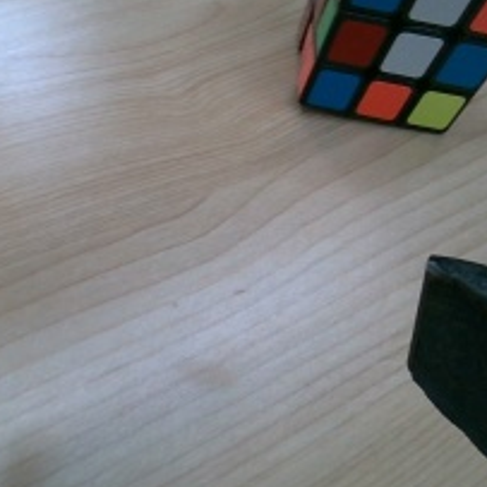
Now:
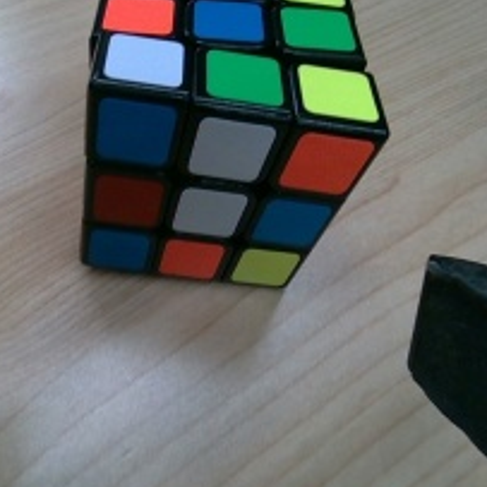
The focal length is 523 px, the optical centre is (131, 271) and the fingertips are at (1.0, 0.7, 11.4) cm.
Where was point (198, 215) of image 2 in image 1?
[402, 57]
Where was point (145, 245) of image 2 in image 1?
[353, 86]
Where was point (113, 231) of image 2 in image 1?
[335, 72]
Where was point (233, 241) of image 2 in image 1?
[420, 82]
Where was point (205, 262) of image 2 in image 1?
[392, 104]
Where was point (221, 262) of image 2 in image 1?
[405, 104]
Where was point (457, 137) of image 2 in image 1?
out of view
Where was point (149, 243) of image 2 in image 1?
[358, 84]
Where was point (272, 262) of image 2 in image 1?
[442, 105]
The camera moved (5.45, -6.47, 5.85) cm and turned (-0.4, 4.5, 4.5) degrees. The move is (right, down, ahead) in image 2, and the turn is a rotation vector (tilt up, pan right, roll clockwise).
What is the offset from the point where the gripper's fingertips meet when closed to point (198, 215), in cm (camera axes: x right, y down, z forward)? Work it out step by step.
Match in image 1: (402, 57)
Lens distortion: small
Corrected for the turn = (402, 57) rotated by (0.4, -4.5, -4.5) degrees = (336, 42)
Parallax in y = 42 − 215 = -173 px
Pixels from centre = 42 − 271 = -229 px
Depth = (focal length × move down − pixels from centre × move ahead) / parallax = (523 × (-6.47) − (-229) × 5.85) / (-173) = (-3383.81 − (-1339.65)) / (-173) = -2044.16 / (-173) = 11.8 cm
Right of the camera = (x − centre x) × depth / focal length = (198 − 131) × 11.8 / 523 = 1.5 cm
Down from the camera = (y − centre y) × depth / focal length = (215 − 271) × 11.8 / 523 = -1.3 cm
From the fingertips = (right, down, depth) − fingertips = (1.5, -1.3, 11.8) − (1.0, 0.7, 11.4) = (0.5, -2.0, 0.4) cm
Between the fingers? maybe
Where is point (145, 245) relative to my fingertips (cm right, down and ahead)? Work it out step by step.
Match in image 1: (353, 86)
Lens distortion: small
Corrected for the turn = (353, 86) rotated by (0.4, -4.5, -4.5) degrees = (292, 72)
Parallax in y = 72 − 245 = -173 px
Pixels from centre = 72 − 271 = -199 px
Depth = (focal length × move down − pixels from centre × move ahead) / parallax = (523 × (-6.47) − (-199) × 5.85) / (-173) = (-3383.81 − (-1164.15)) / (-173) = -2219.66 / (-173) = 12.8 cm
Right of the camera = (x − centre x) × depth / focal length = (145 − 131) × 12.8 / 523 = 0.3 cm
Down from the camera = (y − centre y) × depth / focal length = (245 − 271) × 12.8 / 523 = -0.6 cm
From the fingertips = (right, down, depth) − fingertips = (0.3, -0.6, 12.8) − (1.0, 0.7, 11.4) = (-0.7, -1.3, 1.4) cm
Between the fingers? no
